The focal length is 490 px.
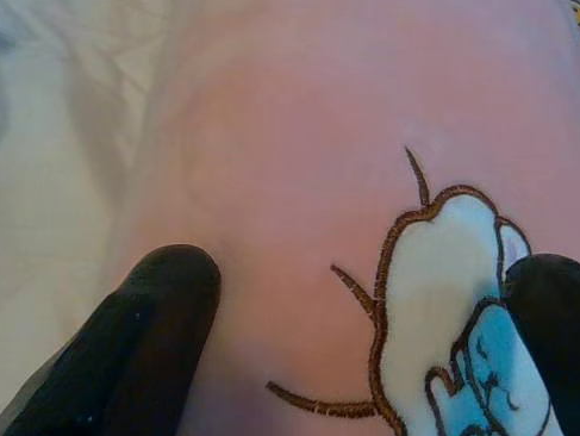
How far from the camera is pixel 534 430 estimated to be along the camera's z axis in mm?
105

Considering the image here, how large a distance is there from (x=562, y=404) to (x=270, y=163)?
0.08 metres

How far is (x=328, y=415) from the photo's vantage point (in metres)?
0.09

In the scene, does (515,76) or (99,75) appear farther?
(99,75)

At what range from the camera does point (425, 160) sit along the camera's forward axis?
122 mm

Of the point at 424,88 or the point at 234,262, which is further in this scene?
the point at 424,88

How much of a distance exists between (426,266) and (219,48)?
0.09 meters

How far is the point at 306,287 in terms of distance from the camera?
10.1cm

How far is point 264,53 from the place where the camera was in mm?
132

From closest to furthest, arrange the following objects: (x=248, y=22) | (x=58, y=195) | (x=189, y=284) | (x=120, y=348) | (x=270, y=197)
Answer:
(x=120, y=348)
(x=189, y=284)
(x=270, y=197)
(x=248, y=22)
(x=58, y=195)

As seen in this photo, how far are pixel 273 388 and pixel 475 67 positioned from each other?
115 mm

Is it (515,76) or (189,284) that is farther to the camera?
(515,76)

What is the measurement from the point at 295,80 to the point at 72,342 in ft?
0.27

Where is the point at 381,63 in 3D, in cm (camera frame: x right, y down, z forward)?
(2.5, -4.3, 13.5)

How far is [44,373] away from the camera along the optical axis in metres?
0.07

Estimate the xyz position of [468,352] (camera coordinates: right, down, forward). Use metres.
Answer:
(0.040, 0.030, 0.104)

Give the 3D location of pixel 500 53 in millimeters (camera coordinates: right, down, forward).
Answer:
(70, -55, 159)

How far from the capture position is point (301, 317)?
0.322ft

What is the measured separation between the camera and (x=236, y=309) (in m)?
0.10

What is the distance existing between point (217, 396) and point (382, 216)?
52mm

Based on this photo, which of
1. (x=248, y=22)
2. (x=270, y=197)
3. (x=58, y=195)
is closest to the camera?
(x=270, y=197)

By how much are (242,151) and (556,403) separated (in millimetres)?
85

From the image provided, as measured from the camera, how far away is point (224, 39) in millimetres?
144
